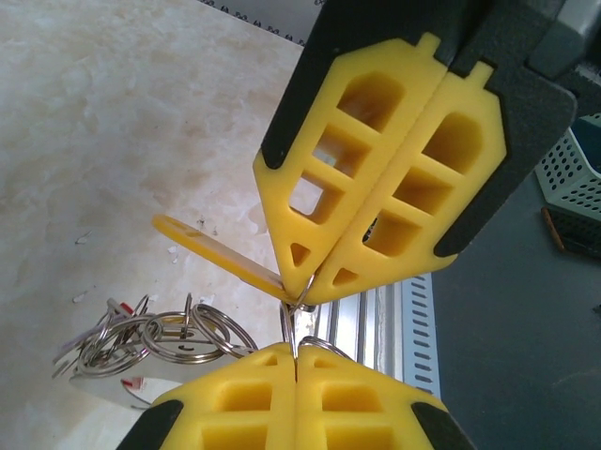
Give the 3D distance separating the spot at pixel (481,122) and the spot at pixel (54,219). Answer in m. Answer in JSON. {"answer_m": 0.335}
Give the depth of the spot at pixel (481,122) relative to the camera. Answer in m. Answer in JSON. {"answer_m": 0.072}
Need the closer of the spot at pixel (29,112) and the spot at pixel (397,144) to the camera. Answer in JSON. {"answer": "spot at pixel (397,144)"}
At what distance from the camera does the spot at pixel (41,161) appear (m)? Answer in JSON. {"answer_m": 0.331}
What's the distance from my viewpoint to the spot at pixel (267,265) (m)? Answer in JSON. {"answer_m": 0.353}
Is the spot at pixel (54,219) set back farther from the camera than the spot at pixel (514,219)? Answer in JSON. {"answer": false}
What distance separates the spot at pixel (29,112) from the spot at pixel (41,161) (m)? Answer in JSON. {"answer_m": 0.063}
